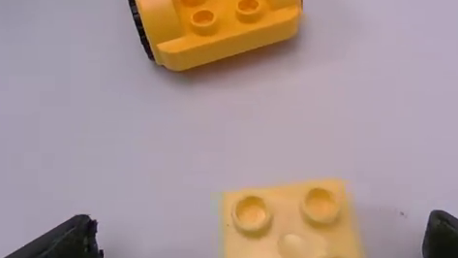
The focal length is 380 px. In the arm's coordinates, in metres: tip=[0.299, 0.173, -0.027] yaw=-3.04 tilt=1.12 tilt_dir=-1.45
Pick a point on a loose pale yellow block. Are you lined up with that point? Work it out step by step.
Loose pale yellow block: at (292, 247)
Going straight down, the gripper lands at: (260, 235)
Error right in the picture ~ 0.008 m
Error up in the picture ~ -0.004 m
Picture right, in the arm's axes = (cos(yaw), sin(yaw)) = (cos(-3.04), sin(-3.04)) = (-0.995, -0.101)
Picture up, in the arm's axes = (-sin(yaw), cos(yaw)) = (0.101, -0.995)
Move = error right * picture right + error up * picture up = 0.008 * (-0.995, -0.101) + (-0.004) * (0.101, -0.995) = (-0.008, 0.003) m
Goal = tip + move = (0.299, 0.173) + (-0.008, 0.003) = (0.291, 0.176) m
Distance to move = sqrt((-0.008)**2 + 0.003**2) = 0.009 m
Lined up (within 0.02 m)? 0.009 < 0.02, so yes
